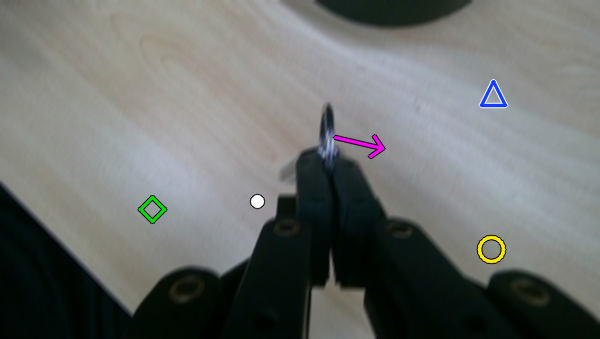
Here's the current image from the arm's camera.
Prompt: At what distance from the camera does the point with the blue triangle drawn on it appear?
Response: 0.18 metres

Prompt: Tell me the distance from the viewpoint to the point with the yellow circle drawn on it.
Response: 0.18 metres

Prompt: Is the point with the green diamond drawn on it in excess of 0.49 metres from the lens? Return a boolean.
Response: False

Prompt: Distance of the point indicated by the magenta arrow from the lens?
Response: 0.19 metres

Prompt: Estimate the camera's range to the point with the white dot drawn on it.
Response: 0.19 metres

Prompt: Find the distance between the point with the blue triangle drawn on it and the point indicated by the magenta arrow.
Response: 0.07 metres

